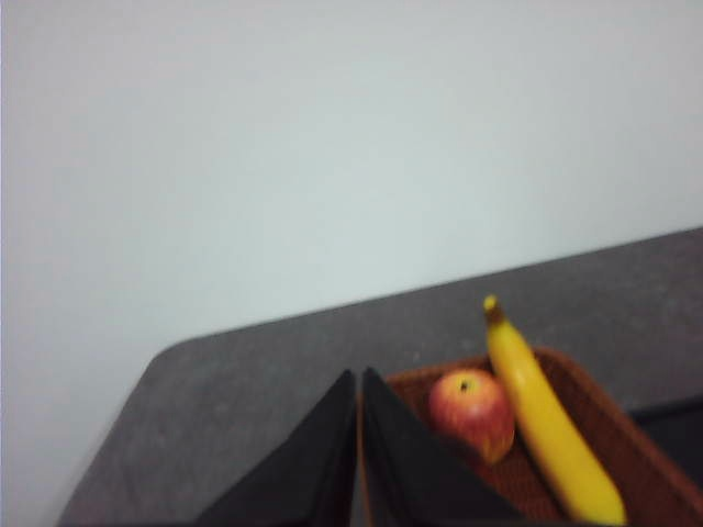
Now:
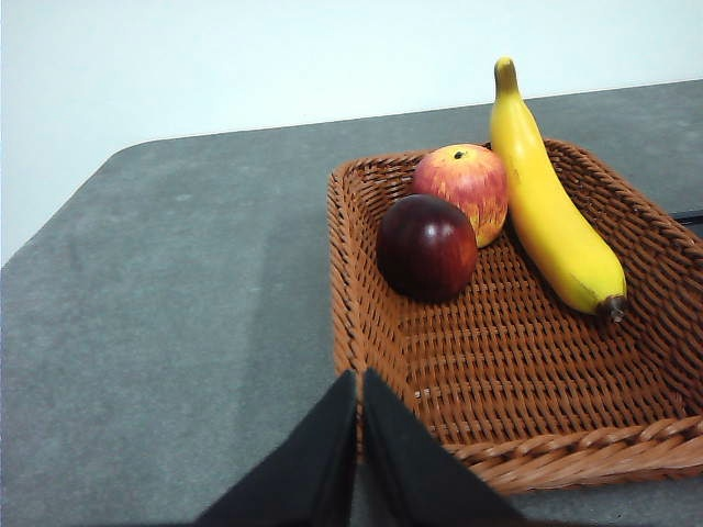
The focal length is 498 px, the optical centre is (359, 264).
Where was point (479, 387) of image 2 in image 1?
out of view
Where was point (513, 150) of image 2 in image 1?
[512, 375]
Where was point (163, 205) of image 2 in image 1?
[203, 420]
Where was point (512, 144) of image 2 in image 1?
[510, 369]
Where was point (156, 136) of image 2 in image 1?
[190, 335]
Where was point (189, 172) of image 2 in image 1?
[223, 376]
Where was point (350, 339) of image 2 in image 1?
out of view
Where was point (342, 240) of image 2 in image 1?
hidden
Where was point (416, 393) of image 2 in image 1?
out of view
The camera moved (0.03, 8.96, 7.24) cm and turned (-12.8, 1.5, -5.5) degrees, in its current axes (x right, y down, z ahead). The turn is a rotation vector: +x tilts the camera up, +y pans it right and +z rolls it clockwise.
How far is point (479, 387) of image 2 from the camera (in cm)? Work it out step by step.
Same point in image 1: out of view, so can't triangulate
Estimated depth ~ 26.4 cm
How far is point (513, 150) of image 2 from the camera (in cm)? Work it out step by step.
Same point in image 1: (512, 375)
Lens distortion: small
Without the rotation = (512, 375) rotated by (12.8, -1.5, 5.5) degrees = (488, 275)
Shift in y = 275 - 150 = 125 px
Pixels from centre = 275 - 264 = 11 px
Depth = (focal length * move down - pixels from centre * move ahead) / shift = (498 * 8.96 - 11 * 7.24) / 125 = (4462.08 - 79.64) / 125 = 4382.44 / 125 = 35.1 cm
